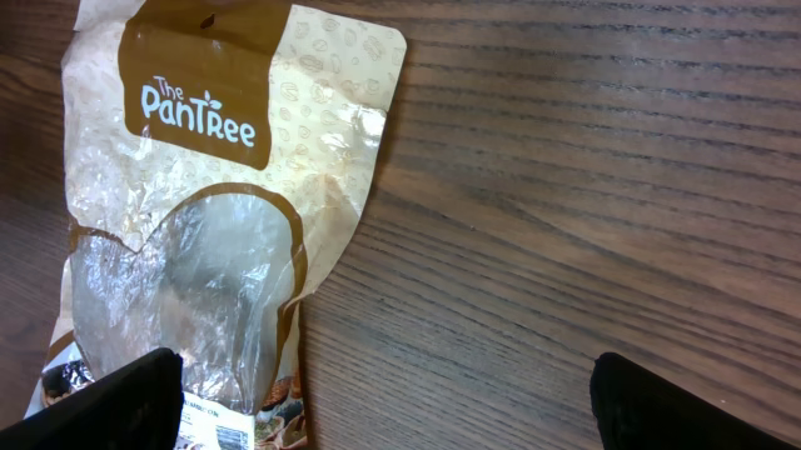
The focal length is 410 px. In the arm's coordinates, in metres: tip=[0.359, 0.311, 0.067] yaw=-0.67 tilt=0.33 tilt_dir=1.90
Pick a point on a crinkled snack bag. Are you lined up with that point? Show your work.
Crinkled snack bag: pixel (229, 93)
Spot straight below the gripper: (448, 267)
Error right in the picture ≈ -0.083 m
Error up in the picture ≈ 0.067 m
Picture right, in the arm's axes = (cos(yaw), sin(yaw)) = (cos(-0.67), sin(-0.67)) = (0.784, -0.621)
Picture up, in the arm's axes = (-sin(yaw), cos(yaw)) = (0.621, 0.784)
Move = error right × picture right + error up × picture up = -0.083 × (0.784, -0.621) + 0.067 × (0.621, 0.784) = (-0.023, 0.104) m
Target = tip + move = (0.359, 0.311) + (-0.023, 0.104) = (0.336, 0.415) m
Distance to move = √((-0.023)² + 0.104²) = 0.107 m
Lined up (within 0.02 m)? 0.107 ≥ 0.02, so no
